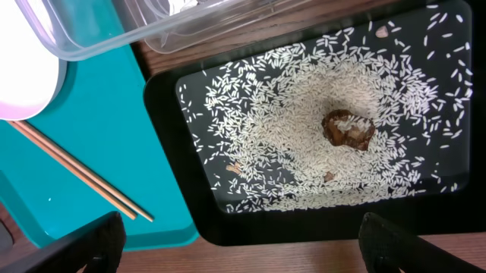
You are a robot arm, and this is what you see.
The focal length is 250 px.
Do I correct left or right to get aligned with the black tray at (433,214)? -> I'm going with right.
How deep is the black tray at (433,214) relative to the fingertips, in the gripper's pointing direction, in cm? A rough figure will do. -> The black tray at (433,214): 10 centimeters.
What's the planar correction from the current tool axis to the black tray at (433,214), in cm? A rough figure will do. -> You'd move 18 centimeters right and 9 centimeters down.
